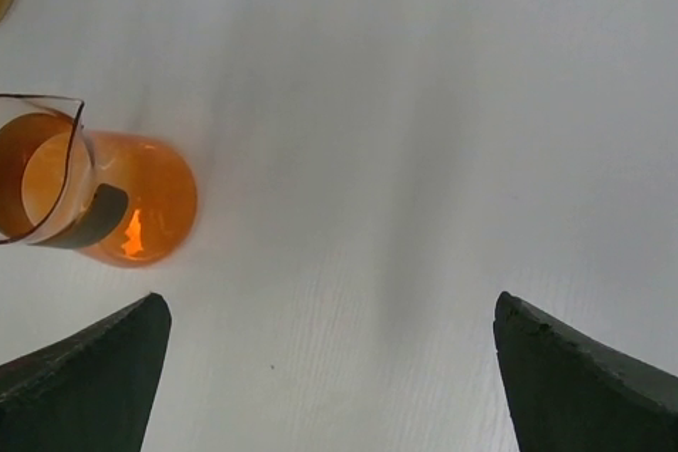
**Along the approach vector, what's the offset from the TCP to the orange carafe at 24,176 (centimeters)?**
12.3 cm from the fingertips.

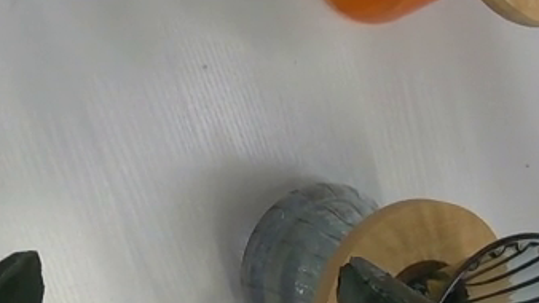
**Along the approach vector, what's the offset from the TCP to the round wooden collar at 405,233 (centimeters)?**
10.0 cm from the fingertips.

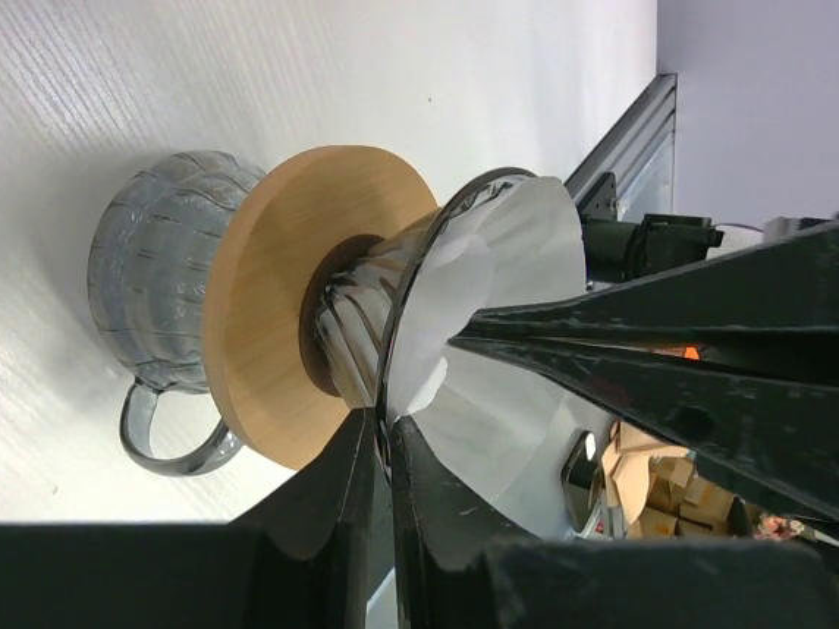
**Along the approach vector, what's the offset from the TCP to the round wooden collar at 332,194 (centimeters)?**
7.7 cm from the fingertips.

